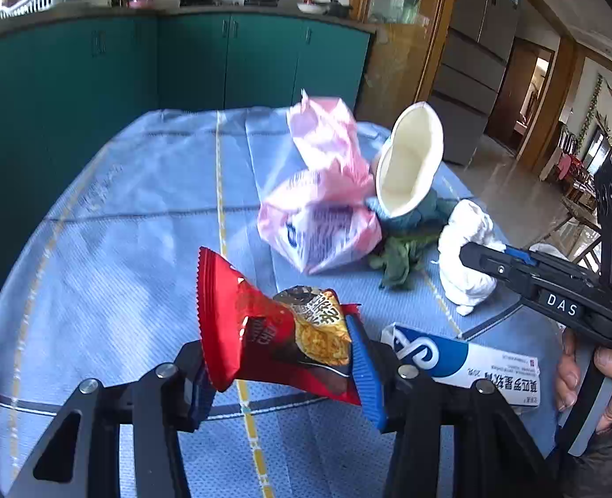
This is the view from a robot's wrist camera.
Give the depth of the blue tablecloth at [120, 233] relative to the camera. About 18.3 cm.
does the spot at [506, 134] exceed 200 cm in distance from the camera Yes.
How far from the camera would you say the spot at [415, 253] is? About 20.9 cm.
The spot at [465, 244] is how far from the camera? About 17.0 cm.
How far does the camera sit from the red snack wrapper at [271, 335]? About 9.0 cm.
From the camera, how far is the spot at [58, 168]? About 51.5 cm.
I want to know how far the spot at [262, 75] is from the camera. About 137.5 cm.
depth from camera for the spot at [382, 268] About 20.8 cm.
